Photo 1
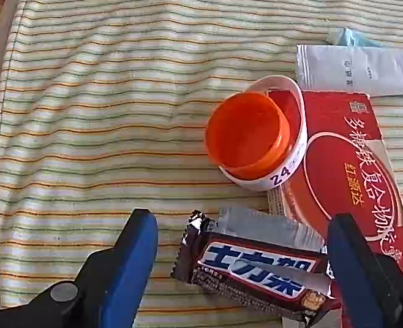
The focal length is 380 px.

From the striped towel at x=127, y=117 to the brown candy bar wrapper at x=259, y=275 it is 12.4 cm.
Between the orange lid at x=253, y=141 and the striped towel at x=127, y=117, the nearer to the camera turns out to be the orange lid.
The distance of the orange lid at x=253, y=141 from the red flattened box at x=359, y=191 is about 6.9 cm.
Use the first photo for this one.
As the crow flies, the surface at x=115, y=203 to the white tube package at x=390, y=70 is 20.9 cm.
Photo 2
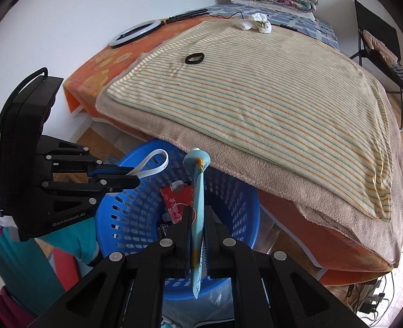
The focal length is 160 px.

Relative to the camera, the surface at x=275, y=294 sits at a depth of 4.6 cm.
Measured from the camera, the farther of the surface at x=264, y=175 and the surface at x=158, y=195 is the surface at x=158, y=195.
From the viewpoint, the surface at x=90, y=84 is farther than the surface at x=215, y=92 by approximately 12.7 cm.
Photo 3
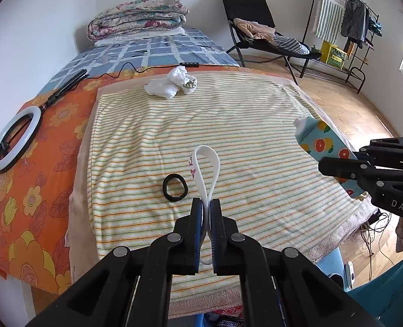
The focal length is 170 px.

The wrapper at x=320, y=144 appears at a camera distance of 13.3 cm.
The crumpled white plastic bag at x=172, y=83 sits 35.1 cm from the camera.
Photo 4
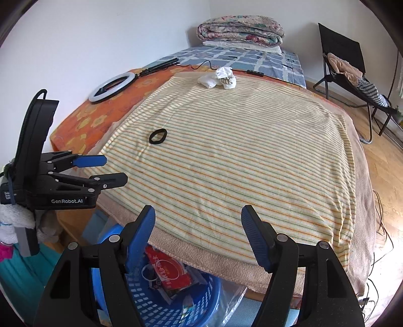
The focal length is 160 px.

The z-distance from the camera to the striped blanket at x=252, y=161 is 24.5 cm.
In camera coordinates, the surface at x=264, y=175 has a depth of 22.5 cm.
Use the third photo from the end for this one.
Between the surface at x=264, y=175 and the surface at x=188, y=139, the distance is 9.4 cm.
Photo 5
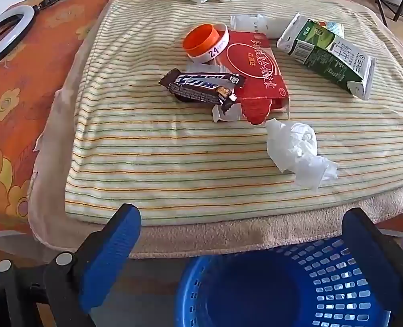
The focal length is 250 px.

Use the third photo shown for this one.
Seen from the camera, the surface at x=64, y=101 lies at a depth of 38.6 cm.
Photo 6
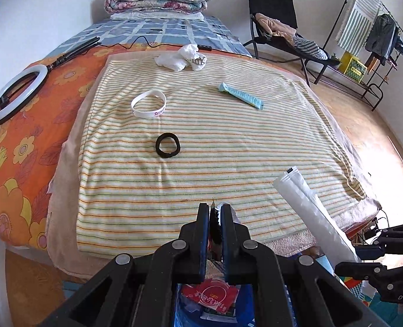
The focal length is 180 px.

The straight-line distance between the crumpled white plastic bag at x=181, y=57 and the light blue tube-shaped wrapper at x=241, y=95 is 16.3 cm.
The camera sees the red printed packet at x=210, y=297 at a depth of 32.3 cm.
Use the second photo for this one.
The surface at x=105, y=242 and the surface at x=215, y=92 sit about 27.8 cm from each other.
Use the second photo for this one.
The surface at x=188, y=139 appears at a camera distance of 19.0 cm.
